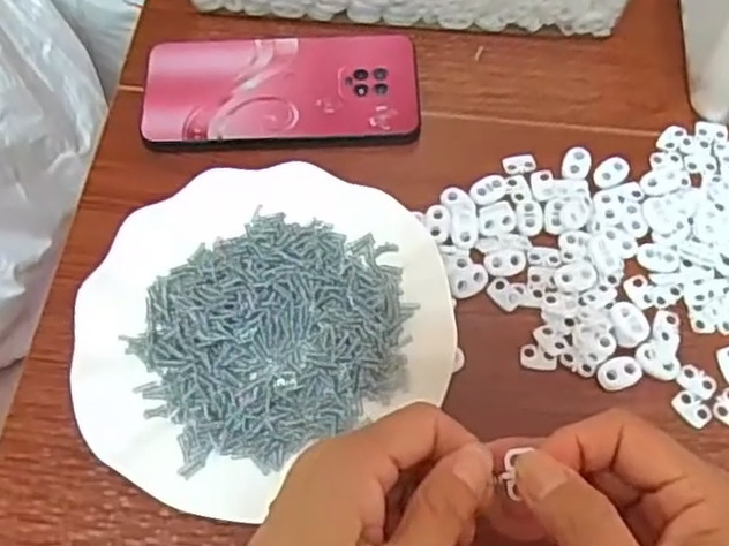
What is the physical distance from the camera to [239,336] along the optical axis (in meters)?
0.393

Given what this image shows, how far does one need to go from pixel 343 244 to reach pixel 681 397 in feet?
0.621

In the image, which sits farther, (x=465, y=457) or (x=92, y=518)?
(x=92, y=518)

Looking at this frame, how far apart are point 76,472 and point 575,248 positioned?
0.284 metres

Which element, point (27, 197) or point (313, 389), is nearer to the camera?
point (313, 389)

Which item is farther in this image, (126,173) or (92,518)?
(126,173)

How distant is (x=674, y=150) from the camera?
45.2 cm

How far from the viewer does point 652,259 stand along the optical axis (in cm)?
42.0

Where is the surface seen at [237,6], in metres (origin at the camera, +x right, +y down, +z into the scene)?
(-0.083, -0.174, 0.502)

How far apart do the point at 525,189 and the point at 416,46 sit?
12.5 centimetres

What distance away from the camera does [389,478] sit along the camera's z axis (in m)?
0.269

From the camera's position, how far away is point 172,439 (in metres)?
0.368

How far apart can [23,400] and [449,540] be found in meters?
0.247

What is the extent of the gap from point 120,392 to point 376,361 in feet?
0.415

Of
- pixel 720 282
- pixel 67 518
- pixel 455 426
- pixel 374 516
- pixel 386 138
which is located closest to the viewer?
pixel 374 516

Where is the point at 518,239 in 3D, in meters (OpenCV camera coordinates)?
(0.085, -0.019, 0.426)

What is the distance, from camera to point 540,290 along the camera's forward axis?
0.414 meters

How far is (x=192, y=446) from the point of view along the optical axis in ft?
1.201

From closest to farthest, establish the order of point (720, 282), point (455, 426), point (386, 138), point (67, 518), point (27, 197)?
1. point (455, 426)
2. point (67, 518)
3. point (720, 282)
4. point (386, 138)
5. point (27, 197)

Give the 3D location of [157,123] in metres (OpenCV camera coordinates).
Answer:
(-0.122, -0.088, 0.456)

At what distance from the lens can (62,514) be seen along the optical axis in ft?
1.229

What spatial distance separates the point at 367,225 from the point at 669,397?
0.586ft

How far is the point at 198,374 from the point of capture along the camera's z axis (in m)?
0.383
